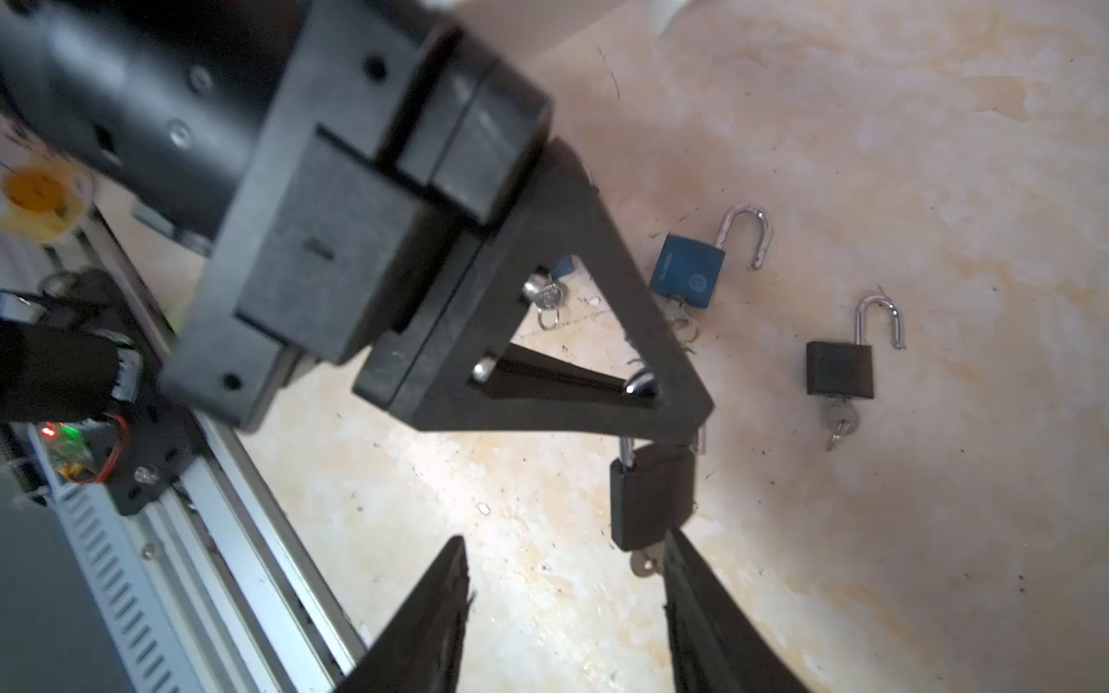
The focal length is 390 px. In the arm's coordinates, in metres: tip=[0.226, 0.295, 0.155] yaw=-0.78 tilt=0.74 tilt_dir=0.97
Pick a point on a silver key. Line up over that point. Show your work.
Silver key: pixel (644, 563)
Going straight down, the gripper lands at: (595, 493)
Gap right in the picture ≈ 0.020 m
Gap up in the picture ≈ 0.003 m
Picture right, in the arm's axes = (cos(yaw), sin(yaw)) = (cos(-0.78), sin(-0.78)) = (0.711, -0.703)
Picture up, in the arm's axes = (-sin(yaw), cos(yaw)) = (0.703, 0.711)
Move = gap right × picture right + gap up × picture up = 0.020 × (0.711, -0.703) + 0.003 × (0.703, 0.711) = (0.016, -0.012) m
New position = tip + move = (0.226, 0.295) + (0.016, -0.012) = (0.242, 0.283) m
Length of the move = √(0.016² + (-0.012)²) = 0.02000 m
Lined up to begin with (within 0.02 m)? 0.02000 ≥ 0.02, so no
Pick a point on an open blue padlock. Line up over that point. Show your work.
Open blue padlock: pixel (691, 273)
Going straight down, the gripper lands at: (595, 493)
Gap right in the picture ≈ 0.062 m
Gap up in the picture ≈ 0.121 m
Picture right, in the arm's axes = (cos(yaw), sin(yaw)) = (cos(-0.78), sin(-0.78)) = (0.711, -0.703)
Picture up, in the arm's axes = (-sin(yaw), cos(yaw)) = (0.703, 0.711)
Move = gap right × picture right + gap up × picture up = 0.062 × (0.711, -0.703) + 0.121 × (0.703, 0.711) = (0.129, 0.042) m
New position = tip + move = (0.226, 0.295) + (0.129, 0.042) = (0.355, 0.337) m
Length of the move = √(0.129² + 0.042²) = 0.136 m
Lined up to begin with (within 0.02 m)? 0.136 ≥ 0.02, so no
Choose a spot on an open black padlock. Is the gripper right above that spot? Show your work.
Open black padlock: pixel (839, 368)
Going straight down, the gripper lands at: (595, 493)
Gap right in the picture ≈ 0.137 m
Gap up in the picture ≈ 0.064 m
Picture right, in the arm's axes = (cos(yaw), sin(yaw)) = (cos(-0.78), sin(-0.78)) = (0.711, -0.703)
Picture up, in the arm's axes = (-sin(yaw), cos(yaw)) = (0.703, 0.711)
Move = gap right × picture right + gap up × picture up = 0.137 × (0.711, -0.703) + 0.064 × (0.703, 0.711) = (0.142, -0.051) m
New position = tip + move = (0.226, 0.295) + (0.142, -0.051) = (0.368, 0.244) m
Length of the move = √(0.142² + (-0.051)²) = 0.151 m
Lined up (within 0.02 m)? 0.151 ≥ 0.02, so no
